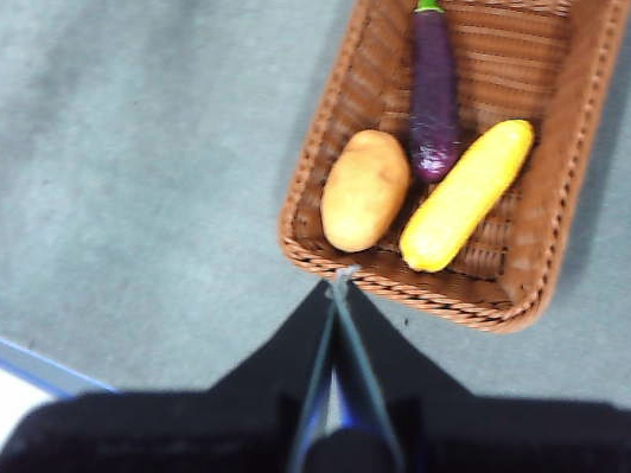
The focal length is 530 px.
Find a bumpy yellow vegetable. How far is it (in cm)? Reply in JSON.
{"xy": [466, 196], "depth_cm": 37.3}
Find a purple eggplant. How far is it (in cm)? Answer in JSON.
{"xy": [433, 95], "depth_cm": 40.3}
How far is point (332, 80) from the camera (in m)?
0.413
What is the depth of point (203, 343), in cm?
44.5
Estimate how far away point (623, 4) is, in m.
0.369
